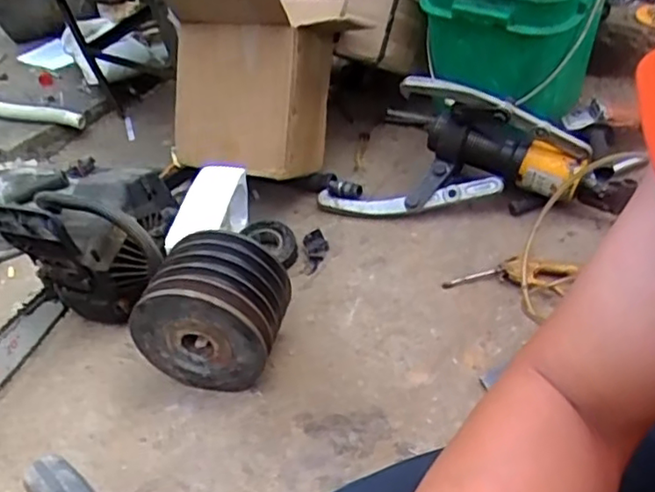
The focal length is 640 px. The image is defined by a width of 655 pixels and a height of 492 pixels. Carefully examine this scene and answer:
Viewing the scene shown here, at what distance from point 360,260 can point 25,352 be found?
22.46 inches

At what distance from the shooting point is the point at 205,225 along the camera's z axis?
1.132 m

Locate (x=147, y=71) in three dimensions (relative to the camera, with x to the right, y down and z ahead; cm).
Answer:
(-34.3, -33.2, 120.9)

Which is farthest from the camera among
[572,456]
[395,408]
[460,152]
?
[460,152]

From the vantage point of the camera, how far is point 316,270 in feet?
3.651

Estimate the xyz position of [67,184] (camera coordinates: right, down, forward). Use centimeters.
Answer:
(-52.1, -12.2, 127.2)

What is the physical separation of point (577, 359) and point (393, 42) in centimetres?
82.6

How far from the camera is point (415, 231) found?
1095 millimetres

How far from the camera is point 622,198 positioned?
3.039 ft

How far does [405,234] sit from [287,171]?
0.230m

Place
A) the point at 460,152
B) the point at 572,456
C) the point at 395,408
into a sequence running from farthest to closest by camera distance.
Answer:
1. the point at 460,152
2. the point at 395,408
3. the point at 572,456

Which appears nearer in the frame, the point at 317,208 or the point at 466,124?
the point at 466,124

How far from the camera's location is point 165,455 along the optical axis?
3.036 ft

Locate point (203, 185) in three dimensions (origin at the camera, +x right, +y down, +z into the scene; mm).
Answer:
(-213, -103, 1090)

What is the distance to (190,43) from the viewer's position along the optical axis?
0.937 metres

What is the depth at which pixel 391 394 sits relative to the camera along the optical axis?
94.4 centimetres

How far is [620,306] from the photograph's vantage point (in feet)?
1.094

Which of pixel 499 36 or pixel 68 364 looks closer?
pixel 499 36

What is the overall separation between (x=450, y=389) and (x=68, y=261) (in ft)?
2.006

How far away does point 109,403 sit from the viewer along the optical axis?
3.266 ft

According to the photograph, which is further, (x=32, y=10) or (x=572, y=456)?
(x=32, y=10)

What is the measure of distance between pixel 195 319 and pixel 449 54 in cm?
56.4

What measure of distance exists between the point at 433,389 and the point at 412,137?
1.513 feet
